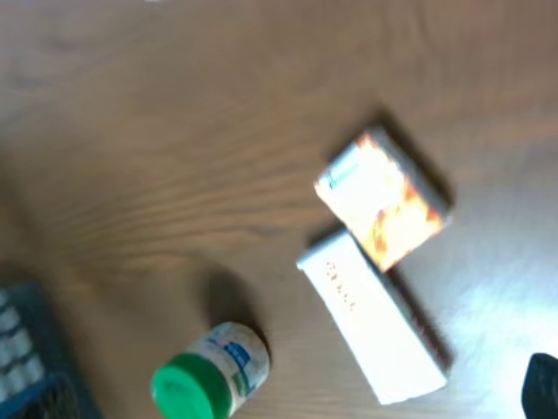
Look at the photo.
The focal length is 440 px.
What width must the gripper clear to close on the green-lidded jar at (x=207, y=380)? Reply in plain English. Answer: My estimate is 6.1 centimeters.
Guess the length of the green-lidded jar at (x=207, y=380). Reply in plain English. Answer: 9.9 centimeters.
Can you tell how far the green-lidded jar at (x=207, y=380) is from the camera? Reply in plain English. Answer: I'd estimate 33.8 centimeters.
